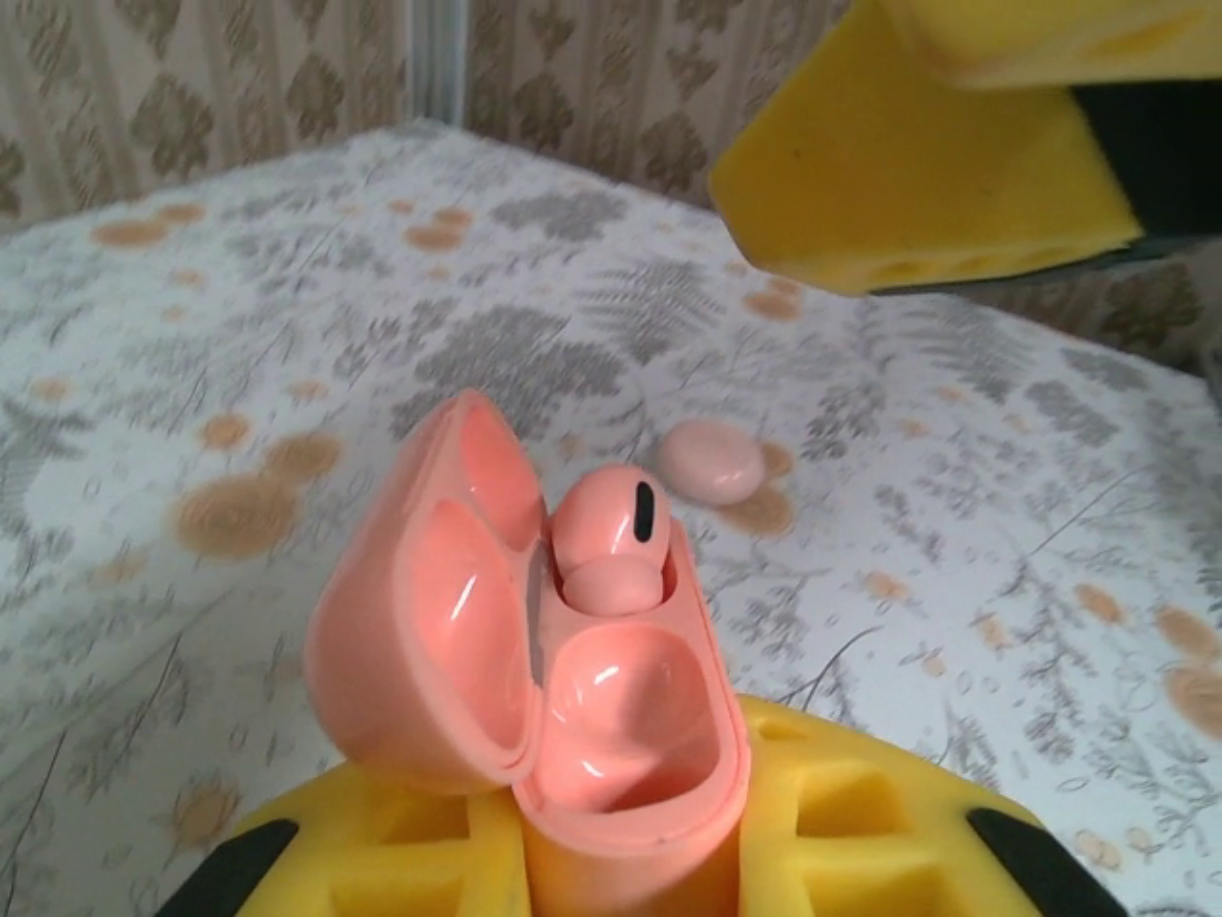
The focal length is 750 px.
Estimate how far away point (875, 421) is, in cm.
42.5
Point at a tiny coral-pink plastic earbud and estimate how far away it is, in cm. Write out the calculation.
Pixel: (613, 520)
Endpoints: (552, 541), (667, 541)
Span in the image = 667 - 552 = 115 px
Physical span: about 1.4 cm
Distance from the camera = focal length * physical span / span in the image = 750 * 1.4 / 115 = 9.1 cm
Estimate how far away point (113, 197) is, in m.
0.512
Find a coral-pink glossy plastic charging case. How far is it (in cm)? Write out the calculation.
Pixel: (503, 667)
Endpoints: (348, 550), (743, 805)
Span in the image = sqrt((743 - 348)^2 + (805 - 550)^2) = 470 px
Physical span: about 3.9 cm
Distance from the camera = focal length * physical span / span in the image = 750 * 3.9 / 470 = 6.2 cm
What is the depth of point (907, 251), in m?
0.100
